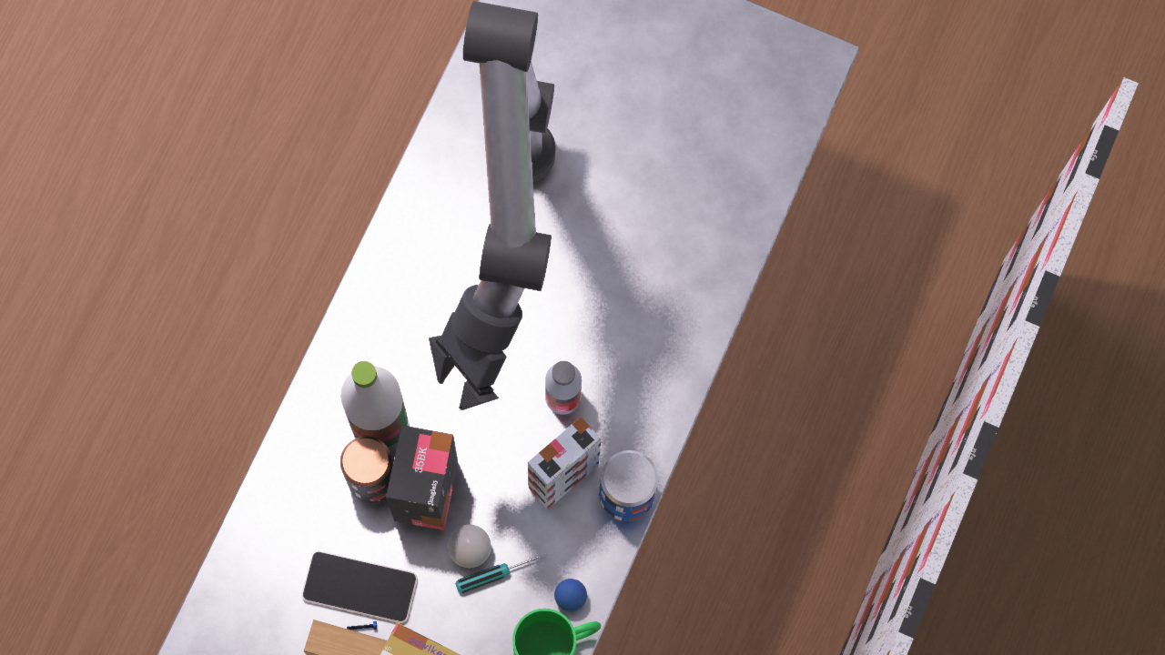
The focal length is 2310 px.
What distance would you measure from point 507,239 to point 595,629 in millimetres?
635

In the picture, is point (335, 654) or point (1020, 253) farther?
point (1020, 253)

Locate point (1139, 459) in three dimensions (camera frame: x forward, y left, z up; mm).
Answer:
(3742, -901, -214)

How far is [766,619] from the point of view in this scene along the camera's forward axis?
12.026 ft

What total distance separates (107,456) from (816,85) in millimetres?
1316

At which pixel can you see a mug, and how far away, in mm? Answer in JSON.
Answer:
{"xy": [549, 633], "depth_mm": 3014}

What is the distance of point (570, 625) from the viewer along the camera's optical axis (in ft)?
9.58

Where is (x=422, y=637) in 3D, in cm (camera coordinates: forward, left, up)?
(279.7, 19.3, -37.5)

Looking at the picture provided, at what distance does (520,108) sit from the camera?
99.38 inches

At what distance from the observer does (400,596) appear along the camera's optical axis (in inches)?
118.88

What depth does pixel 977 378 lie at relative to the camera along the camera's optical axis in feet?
10.72

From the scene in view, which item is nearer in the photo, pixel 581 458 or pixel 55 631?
pixel 581 458

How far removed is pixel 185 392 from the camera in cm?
374.8

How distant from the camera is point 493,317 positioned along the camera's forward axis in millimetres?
2626

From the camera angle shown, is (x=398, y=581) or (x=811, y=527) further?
(x=811, y=527)

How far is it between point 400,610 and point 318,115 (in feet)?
3.75

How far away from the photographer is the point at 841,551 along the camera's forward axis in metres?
3.69

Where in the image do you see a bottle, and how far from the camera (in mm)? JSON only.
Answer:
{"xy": [562, 387], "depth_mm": 2984}

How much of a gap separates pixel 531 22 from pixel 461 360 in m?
0.42
